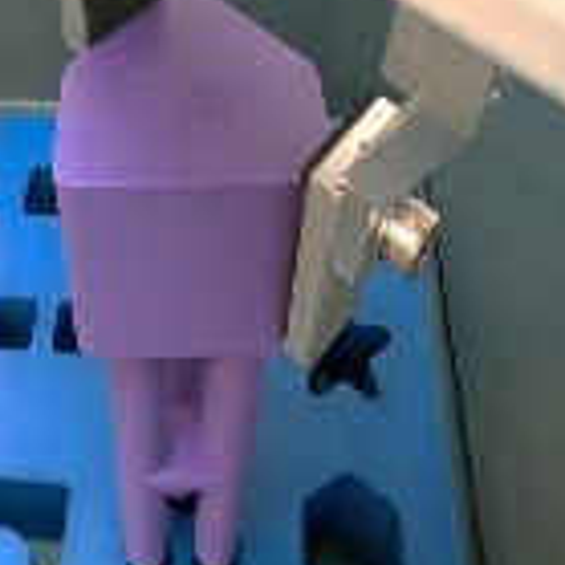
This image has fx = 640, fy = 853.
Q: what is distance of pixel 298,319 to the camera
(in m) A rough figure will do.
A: 0.13 m
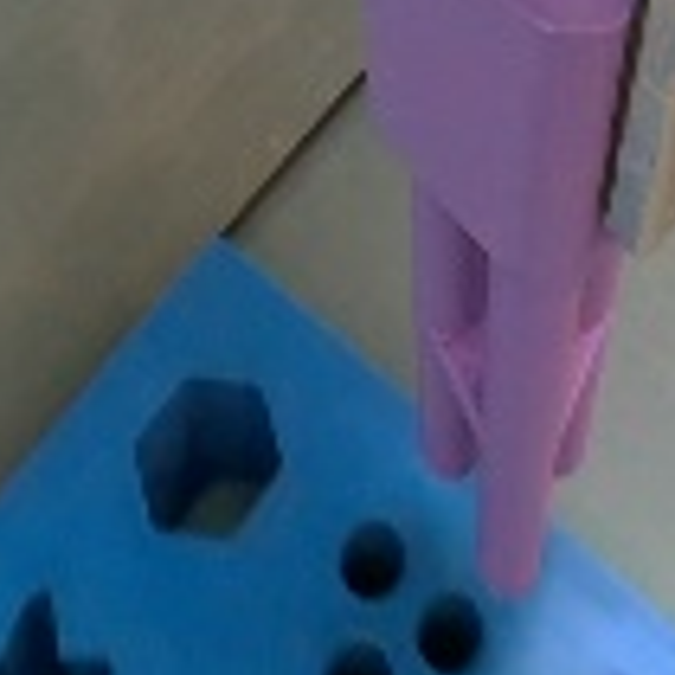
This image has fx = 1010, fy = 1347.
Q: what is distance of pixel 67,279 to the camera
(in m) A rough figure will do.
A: 0.36 m
